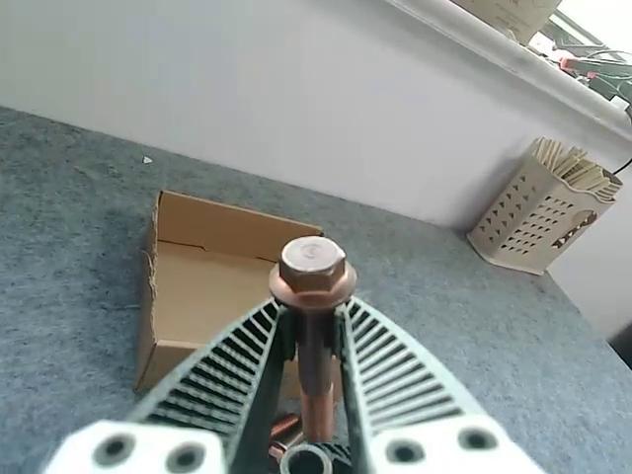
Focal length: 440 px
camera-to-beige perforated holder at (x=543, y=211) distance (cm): 63.3
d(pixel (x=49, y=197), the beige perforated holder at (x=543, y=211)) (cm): 60.3
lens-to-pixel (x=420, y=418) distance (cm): 8.5
